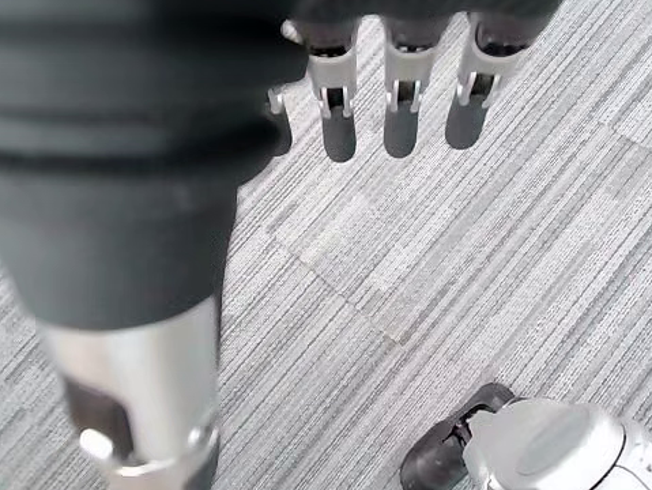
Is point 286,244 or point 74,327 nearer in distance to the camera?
point 74,327

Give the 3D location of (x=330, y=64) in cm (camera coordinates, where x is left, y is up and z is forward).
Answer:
(-0.1, 5.8, 14.3)

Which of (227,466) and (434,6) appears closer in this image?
(434,6)

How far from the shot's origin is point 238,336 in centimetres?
57.2

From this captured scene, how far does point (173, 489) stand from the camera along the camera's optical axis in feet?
0.289

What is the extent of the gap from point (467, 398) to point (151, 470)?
516 mm

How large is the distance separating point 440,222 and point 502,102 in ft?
0.646

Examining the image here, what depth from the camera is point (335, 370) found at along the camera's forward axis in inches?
21.70

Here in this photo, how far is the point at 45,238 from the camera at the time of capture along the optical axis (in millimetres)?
59

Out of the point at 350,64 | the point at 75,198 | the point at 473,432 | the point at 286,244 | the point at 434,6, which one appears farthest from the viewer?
the point at 286,244

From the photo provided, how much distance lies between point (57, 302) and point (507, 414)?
1.483 feet

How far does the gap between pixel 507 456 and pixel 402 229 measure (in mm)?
321

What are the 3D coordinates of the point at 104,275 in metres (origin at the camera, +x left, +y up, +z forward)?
(0.033, -0.005, 0.063)

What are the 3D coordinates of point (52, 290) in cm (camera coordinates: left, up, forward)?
(4.1, -0.7, 6.4)

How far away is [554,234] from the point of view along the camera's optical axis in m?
0.573

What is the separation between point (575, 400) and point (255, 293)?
426mm

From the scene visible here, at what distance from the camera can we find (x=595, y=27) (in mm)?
642

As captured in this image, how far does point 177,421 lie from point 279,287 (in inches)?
19.94

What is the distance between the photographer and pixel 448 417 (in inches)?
20.34

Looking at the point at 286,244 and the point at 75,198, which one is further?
the point at 286,244

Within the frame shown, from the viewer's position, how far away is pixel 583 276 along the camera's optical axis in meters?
0.557

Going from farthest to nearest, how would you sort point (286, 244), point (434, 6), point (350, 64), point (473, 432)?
point (286, 244) > point (473, 432) > point (350, 64) > point (434, 6)

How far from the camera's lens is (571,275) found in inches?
21.97
